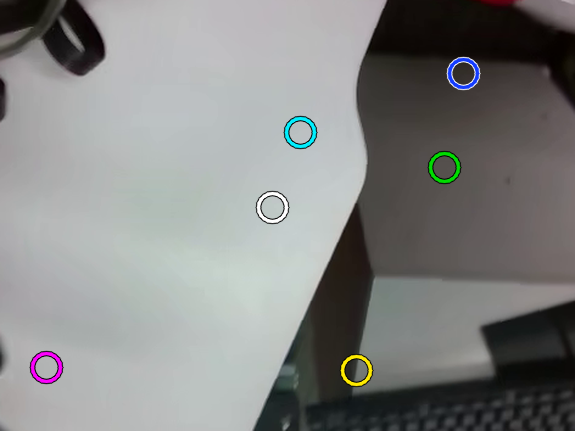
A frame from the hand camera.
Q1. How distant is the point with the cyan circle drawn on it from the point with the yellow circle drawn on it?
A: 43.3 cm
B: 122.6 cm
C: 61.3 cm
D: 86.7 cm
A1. A

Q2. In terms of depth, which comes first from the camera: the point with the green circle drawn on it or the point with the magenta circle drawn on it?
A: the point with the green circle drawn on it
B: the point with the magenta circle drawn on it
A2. B

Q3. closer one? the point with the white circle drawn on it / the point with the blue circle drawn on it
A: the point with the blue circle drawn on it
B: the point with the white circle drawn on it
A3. B

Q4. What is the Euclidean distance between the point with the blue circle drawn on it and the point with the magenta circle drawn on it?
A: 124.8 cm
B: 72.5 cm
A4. B

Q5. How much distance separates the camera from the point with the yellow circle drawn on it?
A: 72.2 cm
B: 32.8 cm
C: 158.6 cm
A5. A

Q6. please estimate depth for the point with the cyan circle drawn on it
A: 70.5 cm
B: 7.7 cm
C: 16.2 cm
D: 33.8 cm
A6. D

